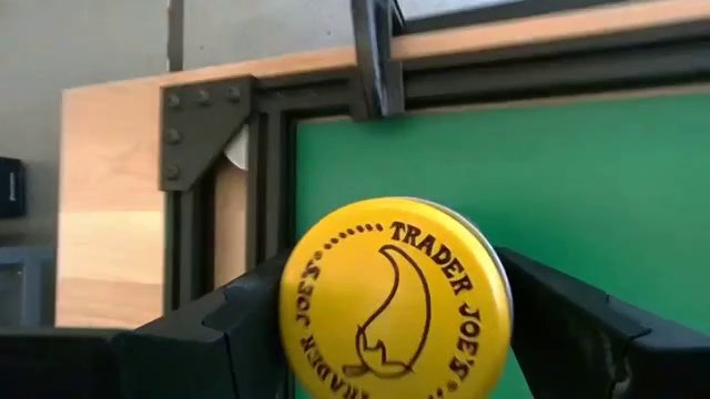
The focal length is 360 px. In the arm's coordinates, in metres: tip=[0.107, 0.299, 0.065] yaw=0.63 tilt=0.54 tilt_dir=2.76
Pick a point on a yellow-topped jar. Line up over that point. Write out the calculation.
Yellow-topped jar: pixel (395, 294)
Spot straight below the gripper: (391, 265)
Gap right in the picture ≈ 0.010 m
Gap up in the picture ≈ -0.003 m
Picture right, in the arm's axes = (cos(yaw), sin(yaw)) = (cos(0.63), sin(0.63)) = (0.808, 0.589)
Picture up, in the arm's axes = (-sin(yaw), cos(yaw)) = (-0.589, 0.808)
Move = gap right × picture right + gap up × picture up = 0.010 × (0.808, 0.589) + (-0.003) × (-0.589, 0.808) = (0.010, 0.003) m
Goal = tip + move = (0.107, 0.299) + (0.010, 0.003) = (0.117, 0.302) m
Length of the move = √(0.010² + 0.003²) = 0.010 m
Already lined up (within 0.02 m)? 0.010 < 0.02, so yes
